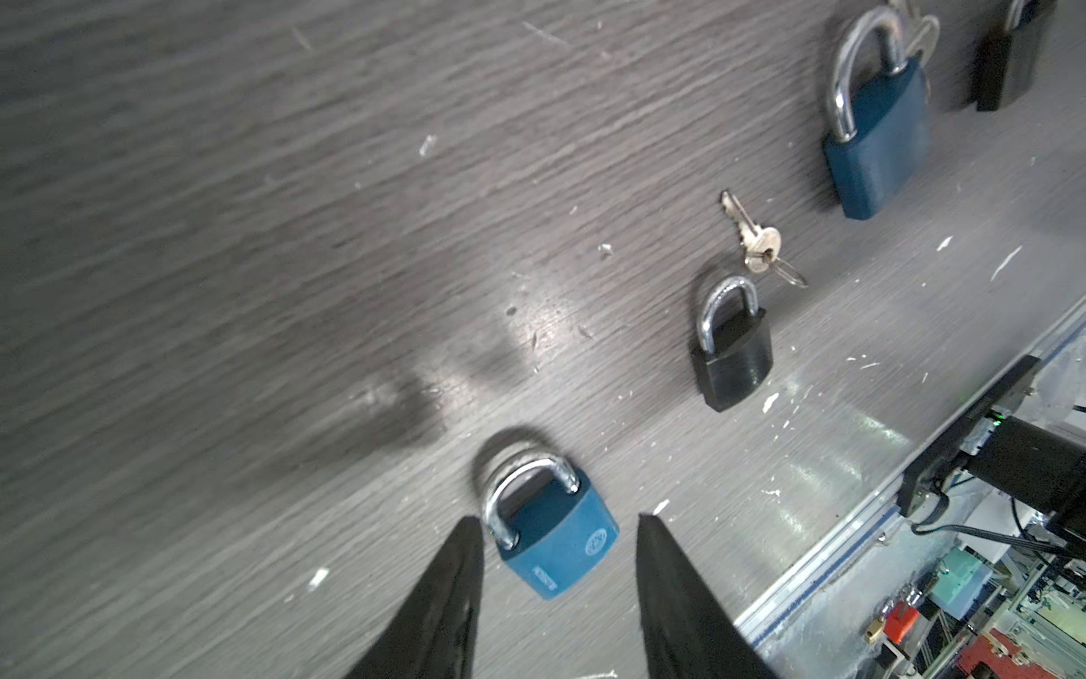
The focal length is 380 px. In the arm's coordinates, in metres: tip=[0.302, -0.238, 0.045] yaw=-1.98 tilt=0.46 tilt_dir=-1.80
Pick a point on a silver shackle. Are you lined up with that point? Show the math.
Silver shackle: at (533, 458)
Where the gripper would land: (506, 456)
Offset right in the image ≈ 0.008 m
Offset up in the image ≈ -0.002 m
Image right, in the arm's axes = (cos(yaw), sin(yaw)) = (cos(-1.98), sin(-1.98)) = (-0.398, -0.917)
Image up, in the arm's axes = (-sin(yaw), cos(yaw)) = (0.917, -0.398)
Move = offset right · image right + offset up · image up = 0.008 · (-0.398, -0.917) + (-0.002) · (0.917, -0.398) = (-0.005, -0.007) m
Target = tip + move = (0.302, -0.238) + (-0.005, -0.007) = (0.297, -0.245) m
Length of the move = √((-0.005)² + (-0.007)²) = 0.009 m
Lined up (within 0.02 m)? 0.009 < 0.02, so yes
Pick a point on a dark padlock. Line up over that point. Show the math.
Dark padlock: at (733, 352)
Where the gripper would land: (506, 456)
Offset right in the image ≈ 0.083 m
Offset up in the image ≈ 0.023 m
Image right, in the arm's axes = (cos(yaw), sin(yaw)) = (cos(-1.98), sin(-1.98)) = (-0.398, -0.917)
Image up, in the arm's axes = (-sin(yaw), cos(yaw)) = (0.917, -0.398)
Move = offset right · image right + offset up · image up = 0.083 · (-0.398, -0.917) + 0.023 · (0.917, -0.398) = (-0.012, -0.085) m
Target = tip + move = (0.302, -0.238) + (-0.012, -0.085) = (0.290, -0.323) m
Length of the move = √((-0.012)² + (-0.085)²) = 0.086 m
Already lined up (within 0.02 m)? 0.086 ≥ 0.02, so no
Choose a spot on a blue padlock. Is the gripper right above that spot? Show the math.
Blue padlock: at (560, 536)
Where the gripper would land: (506, 456)
Offset right in the image ≈ 0.013 m
Offset up in the image ≈ -0.028 m
Image right, in the arm's axes = (cos(yaw), sin(yaw)) = (cos(-1.98), sin(-1.98)) = (-0.398, -0.917)
Image up, in the arm's axes = (-sin(yaw), cos(yaw)) = (0.917, -0.398)
Move = offset right · image right + offset up · image up = 0.013 · (-0.398, -0.917) + (-0.028) · (0.917, -0.398) = (-0.031, -0.001) m
Target = tip + move = (0.302, -0.238) + (-0.031, -0.001) = (0.271, -0.239) m
Length of the move = √((-0.031)² + (-0.001)²) = 0.031 m
Lined up (within 0.02 m)? 0.031 ≥ 0.02, so no
